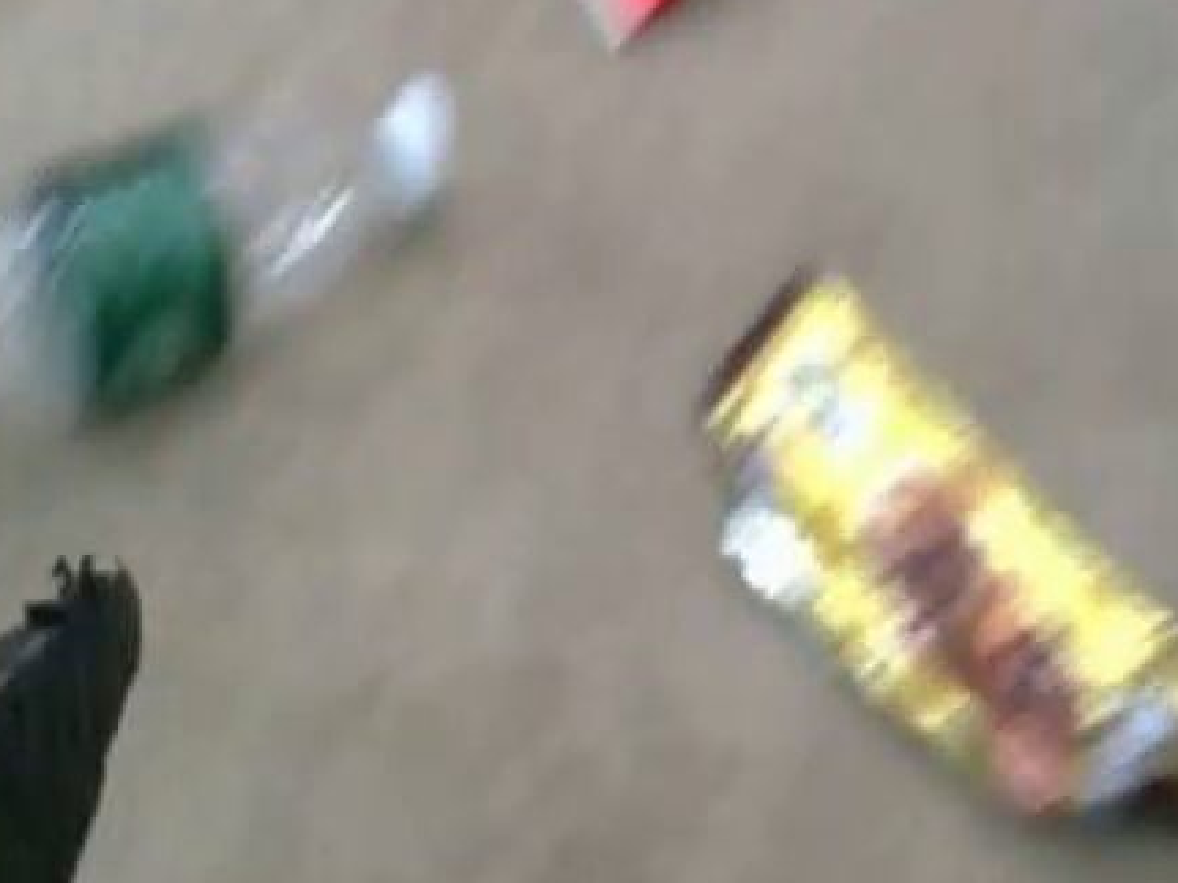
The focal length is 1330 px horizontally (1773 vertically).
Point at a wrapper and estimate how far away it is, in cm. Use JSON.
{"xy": [960, 578], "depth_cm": 43.0}
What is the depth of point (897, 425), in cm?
45.1
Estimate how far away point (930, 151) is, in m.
0.552
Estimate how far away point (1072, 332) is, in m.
0.508
